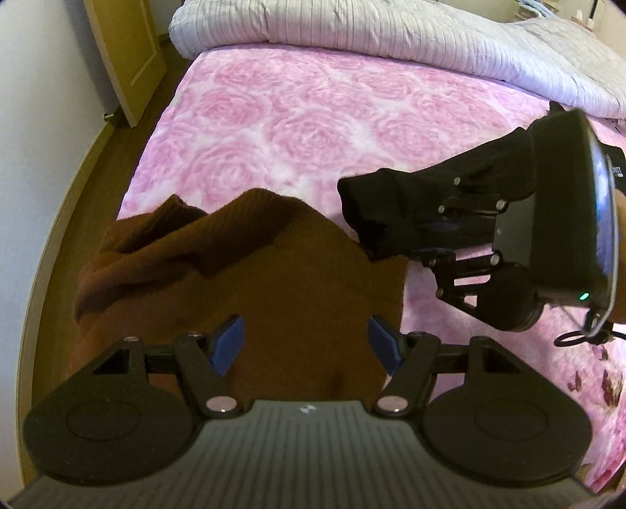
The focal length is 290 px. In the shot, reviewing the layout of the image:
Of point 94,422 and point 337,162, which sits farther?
point 337,162

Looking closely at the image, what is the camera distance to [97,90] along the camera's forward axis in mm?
1067

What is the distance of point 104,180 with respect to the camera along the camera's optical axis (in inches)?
45.33

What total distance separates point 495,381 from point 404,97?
49.9 cm

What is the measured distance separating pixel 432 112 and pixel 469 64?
26.5 cm

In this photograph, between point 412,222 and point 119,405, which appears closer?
point 119,405

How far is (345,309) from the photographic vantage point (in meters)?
0.230

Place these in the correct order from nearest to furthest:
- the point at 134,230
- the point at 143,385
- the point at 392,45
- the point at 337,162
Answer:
the point at 143,385, the point at 134,230, the point at 337,162, the point at 392,45

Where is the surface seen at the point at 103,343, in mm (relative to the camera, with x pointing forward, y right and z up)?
(199, -178, -73)

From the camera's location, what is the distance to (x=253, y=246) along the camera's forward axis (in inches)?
9.60

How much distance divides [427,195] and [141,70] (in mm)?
1868

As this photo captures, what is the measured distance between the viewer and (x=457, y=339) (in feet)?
0.728

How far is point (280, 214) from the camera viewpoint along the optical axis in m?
0.243

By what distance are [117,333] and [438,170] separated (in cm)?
38.6

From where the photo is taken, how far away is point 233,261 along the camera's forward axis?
0.241 metres

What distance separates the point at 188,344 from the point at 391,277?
19.1 cm

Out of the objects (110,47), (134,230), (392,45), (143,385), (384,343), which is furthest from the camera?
(110,47)

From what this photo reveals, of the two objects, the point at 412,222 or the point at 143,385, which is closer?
the point at 143,385

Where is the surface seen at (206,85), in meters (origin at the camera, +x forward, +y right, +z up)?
(0.425, -0.181, 0.301)

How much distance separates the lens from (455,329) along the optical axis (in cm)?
22.5

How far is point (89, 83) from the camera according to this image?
981 mm

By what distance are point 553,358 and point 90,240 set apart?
1435 millimetres

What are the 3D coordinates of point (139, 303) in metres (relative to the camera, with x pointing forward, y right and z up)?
(0.214, -0.143, -0.037)
